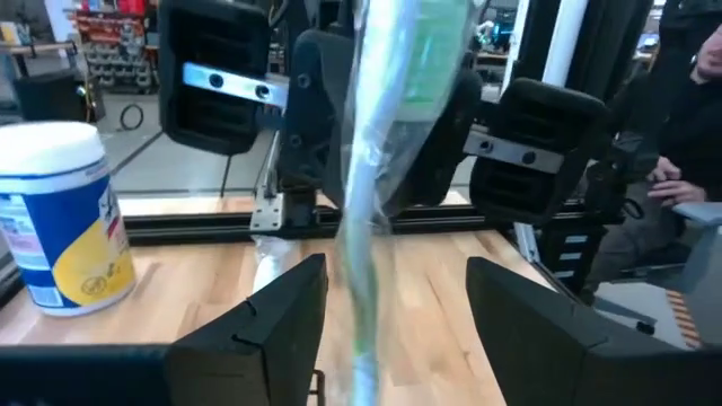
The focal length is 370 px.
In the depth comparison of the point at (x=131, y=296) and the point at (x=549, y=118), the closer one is the point at (x=549, y=118).
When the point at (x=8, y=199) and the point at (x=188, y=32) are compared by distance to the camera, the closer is the point at (x=188, y=32).
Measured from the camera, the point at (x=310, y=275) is 90 millimetres away.
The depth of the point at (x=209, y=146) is 168 millimetres.
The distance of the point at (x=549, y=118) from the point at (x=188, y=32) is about 159 millimetres.
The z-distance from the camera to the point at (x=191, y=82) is 159 millimetres.
